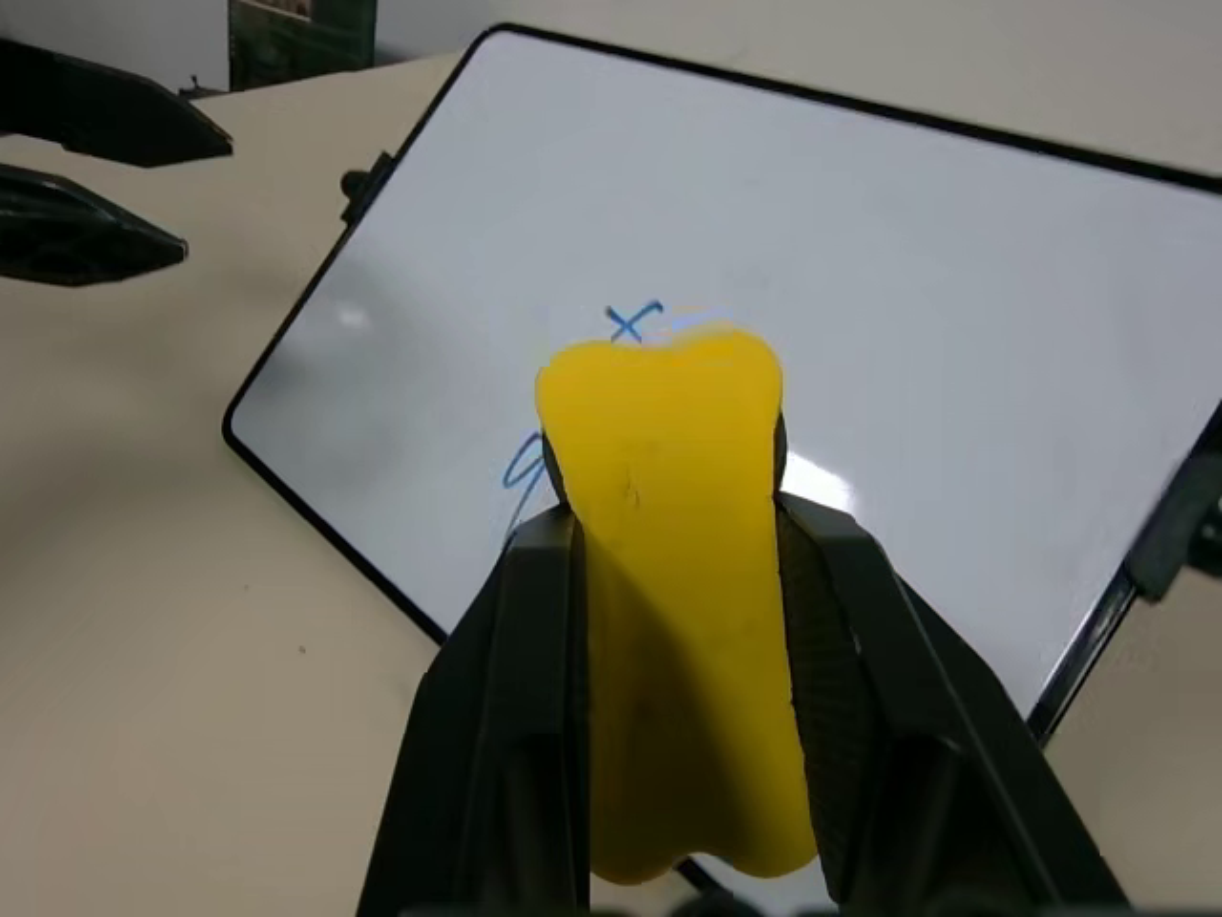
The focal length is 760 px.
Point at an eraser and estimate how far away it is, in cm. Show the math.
Position in the image: (671, 554)
Edges: (656, 347), (693, 853)
Apparent size = √((693 - 656)² + (853 - 347)²) = 507 px
True size ≈ 6.4 cm
Distance from the camera = focal length × true size / apparent size = 760 × 6.4 / 507 = 9.6 cm
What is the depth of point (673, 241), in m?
0.230
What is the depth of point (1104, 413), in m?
0.164
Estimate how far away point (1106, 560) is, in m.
0.155
